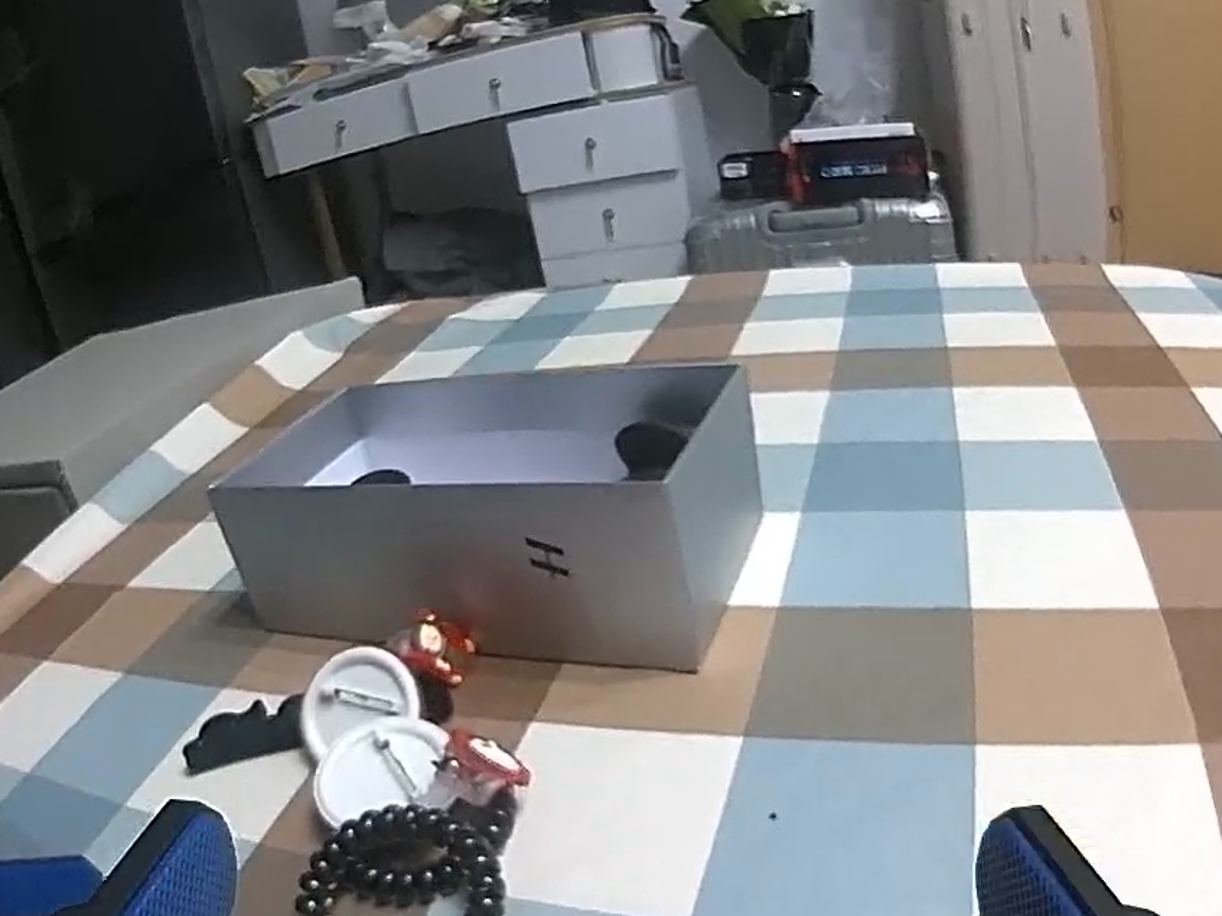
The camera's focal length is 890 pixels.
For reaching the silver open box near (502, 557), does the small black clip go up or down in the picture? up
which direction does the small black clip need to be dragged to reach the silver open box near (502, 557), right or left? right
